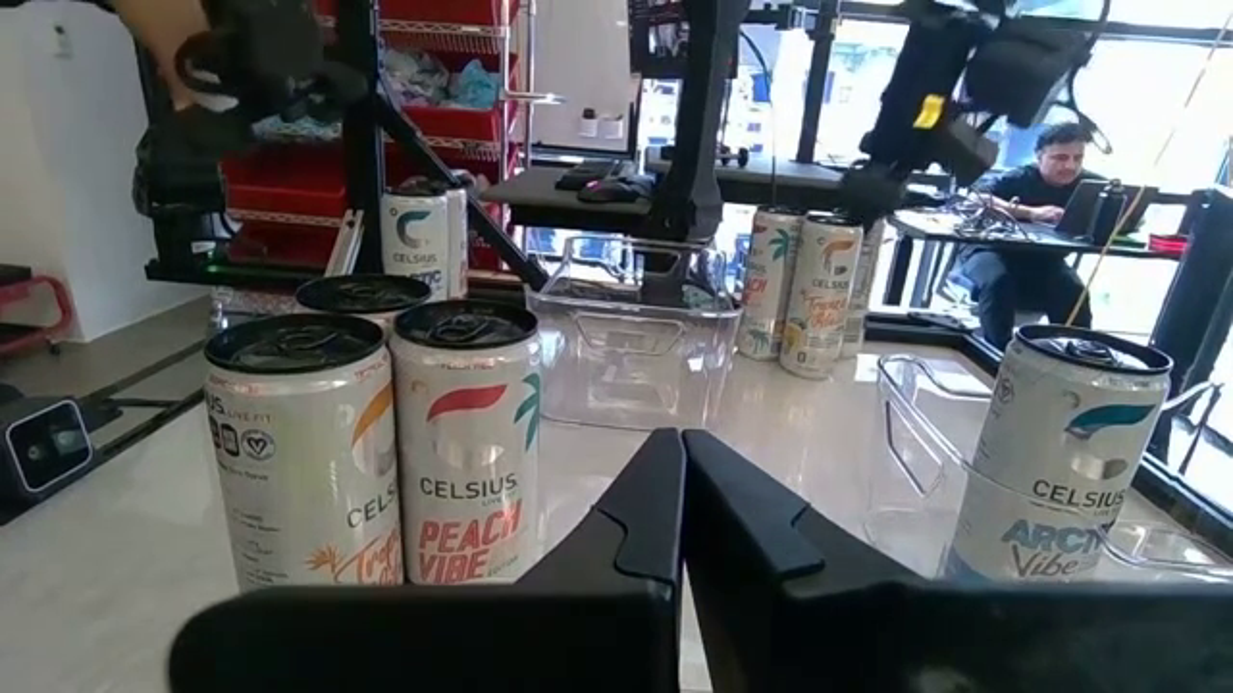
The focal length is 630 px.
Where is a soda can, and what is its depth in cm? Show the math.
Location: (1081, 391)
Opposite edges: (980, 441), (1129, 485)
Size in pixels = √((1129 − 980)² + (485 − 441)²) = 155 px
True size ≈ 6.1 cm
Depth = focal length × true size ÷ size in pixels = 630 × 6.1 ÷ 155 = 24.8 cm
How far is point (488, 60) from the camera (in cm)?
350.7
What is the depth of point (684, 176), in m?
0.68
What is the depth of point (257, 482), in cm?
20.5
